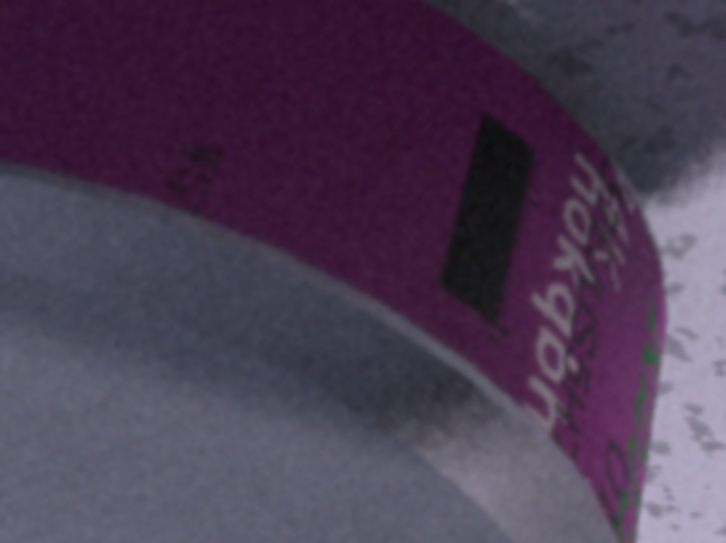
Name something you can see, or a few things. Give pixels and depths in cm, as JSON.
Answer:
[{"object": "can", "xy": [159, 323], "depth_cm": 9.0}]

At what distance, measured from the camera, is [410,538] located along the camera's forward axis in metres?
0.104

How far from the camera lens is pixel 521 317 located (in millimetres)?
99

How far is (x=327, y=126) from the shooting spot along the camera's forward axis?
95mm

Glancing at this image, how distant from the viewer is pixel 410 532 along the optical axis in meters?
0.103

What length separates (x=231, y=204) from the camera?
0.295ft

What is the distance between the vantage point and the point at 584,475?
10.1cm
